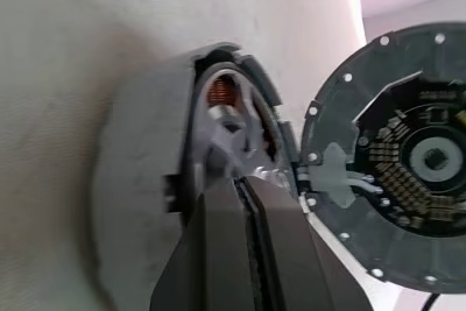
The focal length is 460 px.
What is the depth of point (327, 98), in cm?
15.9
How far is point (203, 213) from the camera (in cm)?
7.6
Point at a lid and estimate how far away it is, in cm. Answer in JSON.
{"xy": [432, 136], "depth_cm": 14.3}
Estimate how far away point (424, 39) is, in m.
0.14
